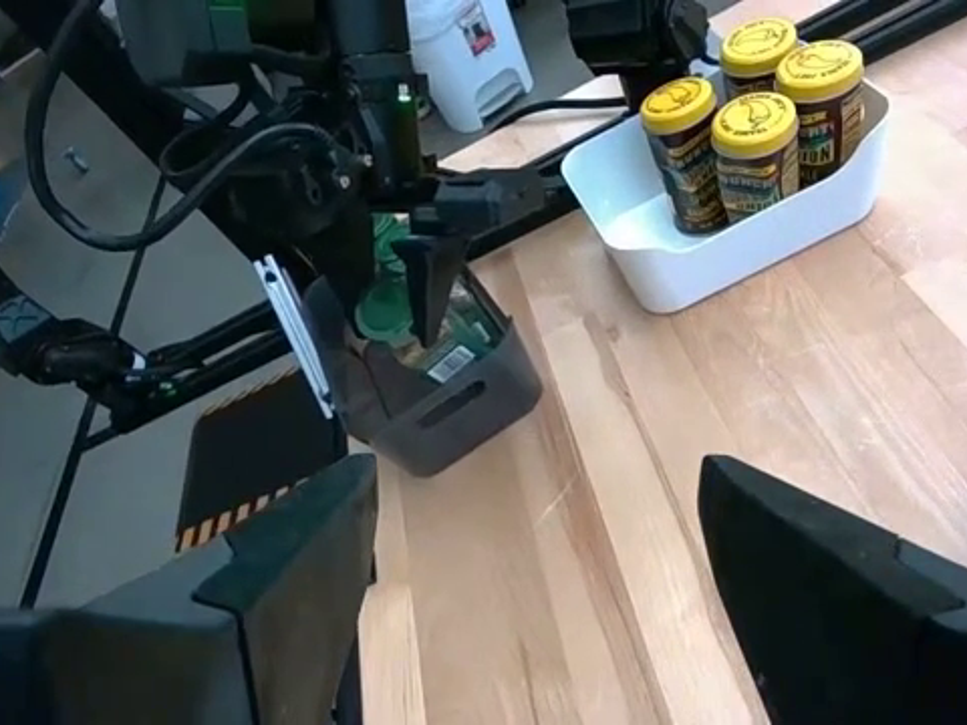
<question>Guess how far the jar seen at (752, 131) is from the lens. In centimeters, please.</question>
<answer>39.3cm</answer>
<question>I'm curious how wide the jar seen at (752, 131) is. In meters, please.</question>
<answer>0.049m</answer>
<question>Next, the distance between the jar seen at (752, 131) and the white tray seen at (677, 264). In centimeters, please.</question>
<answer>9.3cm</answer>
